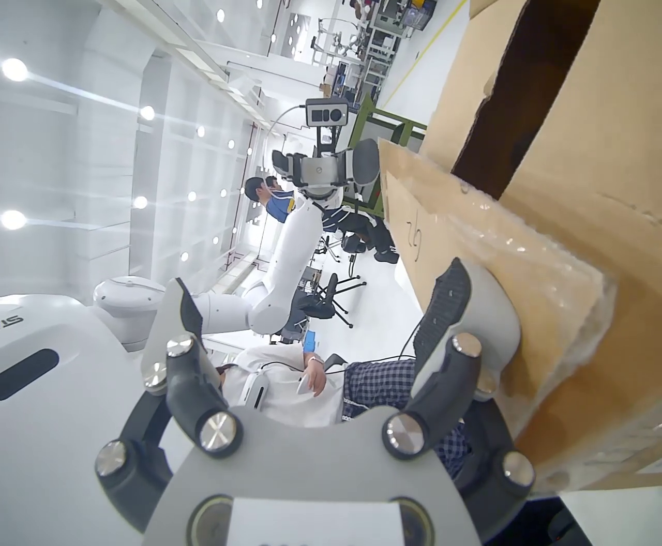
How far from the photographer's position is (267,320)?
1.956 feet

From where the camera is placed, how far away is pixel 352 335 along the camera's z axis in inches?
116.18

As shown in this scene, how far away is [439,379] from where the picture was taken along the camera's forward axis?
6.9 centimetres

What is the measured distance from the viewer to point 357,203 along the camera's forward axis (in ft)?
6.454

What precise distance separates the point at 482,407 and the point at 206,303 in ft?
1.748

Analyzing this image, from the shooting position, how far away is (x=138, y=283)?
47.2 cm

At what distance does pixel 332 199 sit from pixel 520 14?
0.348 m

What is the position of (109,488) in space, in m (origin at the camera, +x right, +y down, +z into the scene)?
(-0.051, 0.054, 0.053)

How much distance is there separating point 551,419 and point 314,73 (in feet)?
20.421

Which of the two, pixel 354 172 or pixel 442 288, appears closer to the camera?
pixel 442 288

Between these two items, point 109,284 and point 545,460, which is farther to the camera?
point 109,284

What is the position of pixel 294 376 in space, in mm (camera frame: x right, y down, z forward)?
(-104, 404, 887)

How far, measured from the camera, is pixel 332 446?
0.190ft

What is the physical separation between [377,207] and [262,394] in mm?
1407

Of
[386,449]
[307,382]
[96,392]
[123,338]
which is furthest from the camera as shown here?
[307,382]

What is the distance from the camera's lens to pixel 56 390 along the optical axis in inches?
9.12

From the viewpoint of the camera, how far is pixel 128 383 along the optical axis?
0.984ft

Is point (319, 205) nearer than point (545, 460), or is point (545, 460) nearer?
point (545, 460)

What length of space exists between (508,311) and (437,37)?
3.996 metres

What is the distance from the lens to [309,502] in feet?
0.158

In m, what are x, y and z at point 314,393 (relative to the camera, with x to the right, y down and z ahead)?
(-0.029, 0.429, 0.813)

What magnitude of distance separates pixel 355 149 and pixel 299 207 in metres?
0.213

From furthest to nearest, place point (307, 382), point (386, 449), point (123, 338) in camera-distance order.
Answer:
point (307, 382), point (123, 338), point (386, 449)
